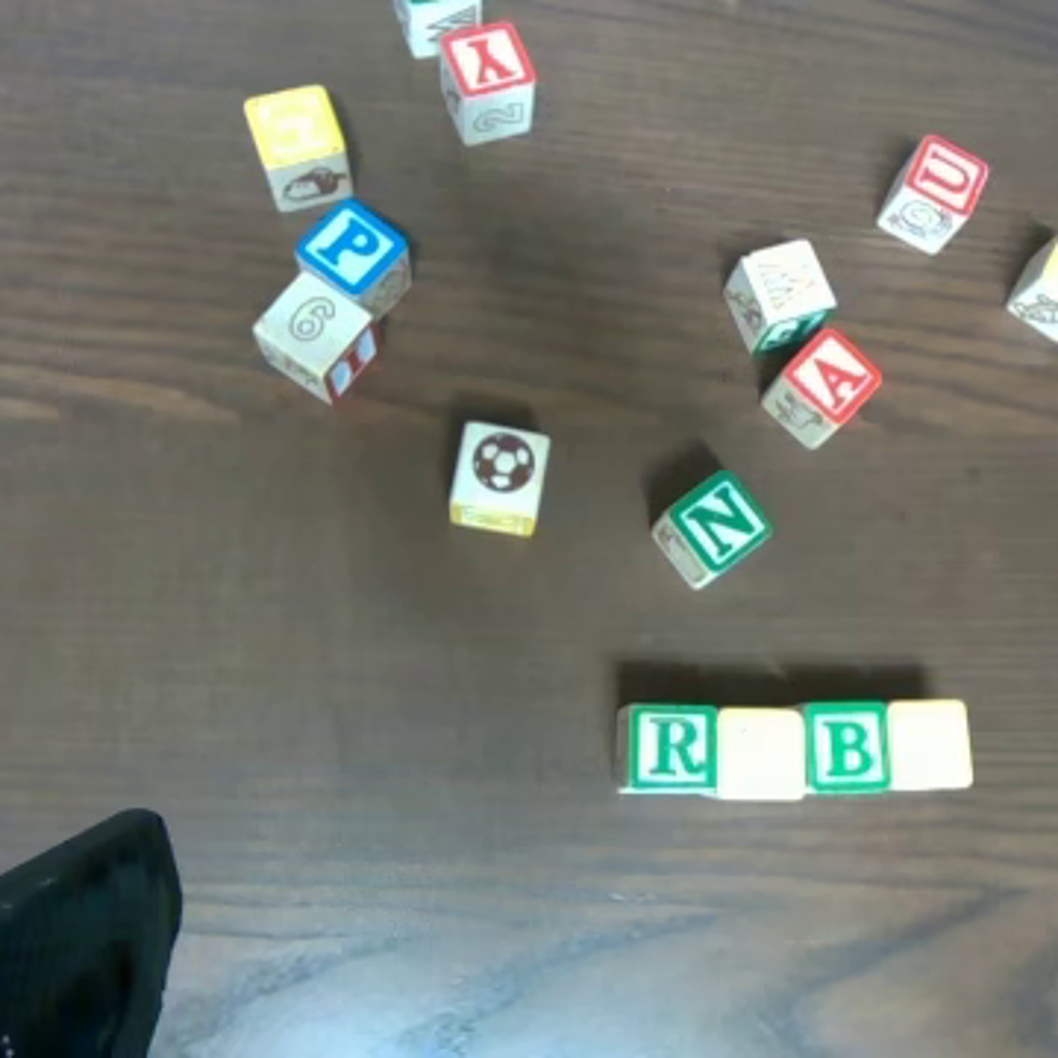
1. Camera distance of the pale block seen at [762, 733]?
It's about 32.2 cm away.
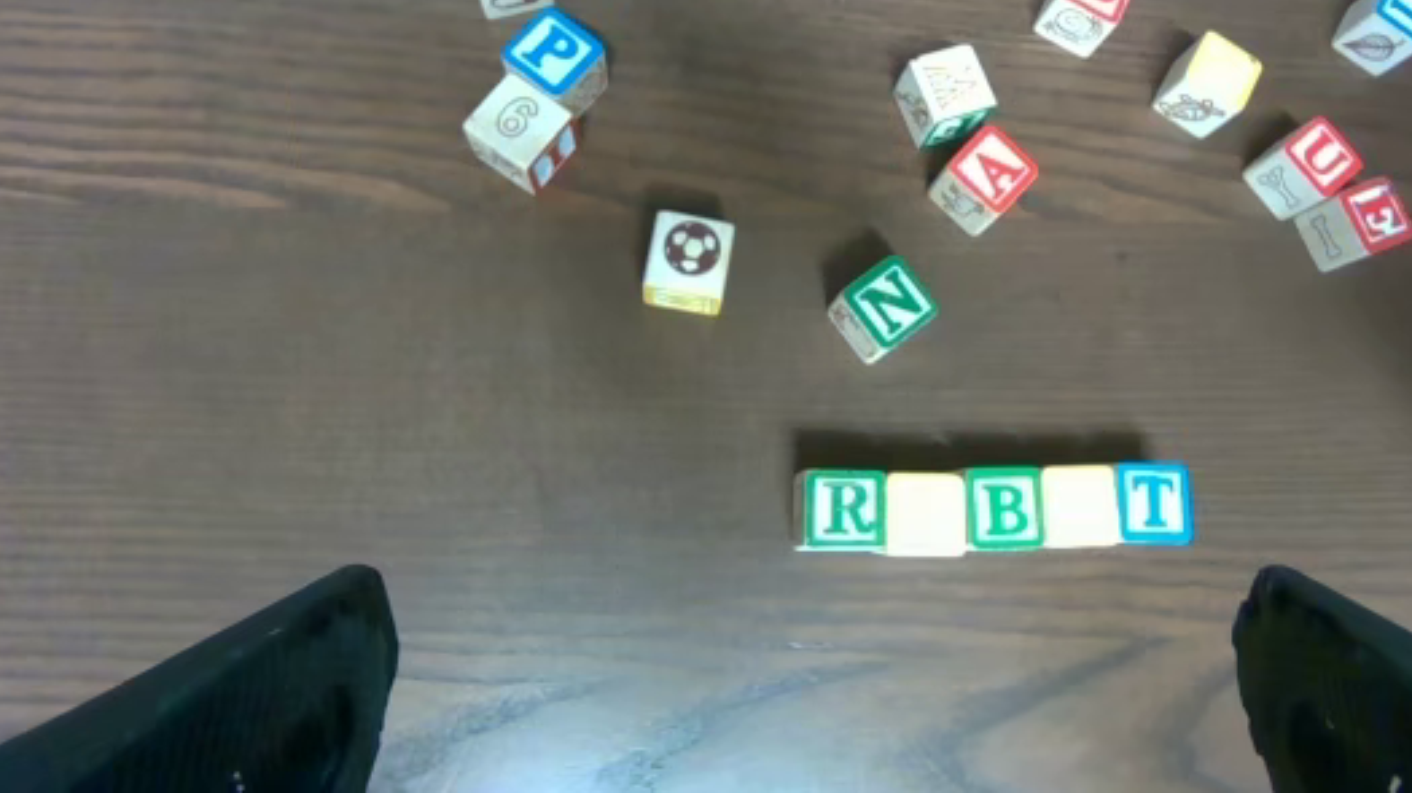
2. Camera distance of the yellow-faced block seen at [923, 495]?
It's about 32.2 cm away.
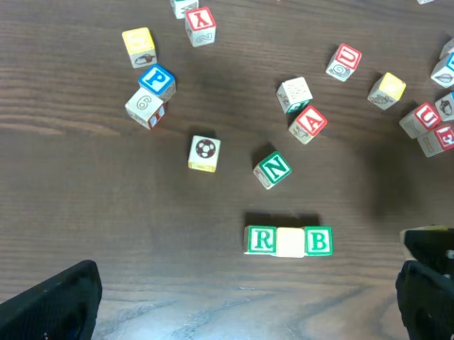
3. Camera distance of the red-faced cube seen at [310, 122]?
It's about 35.7 cm away.
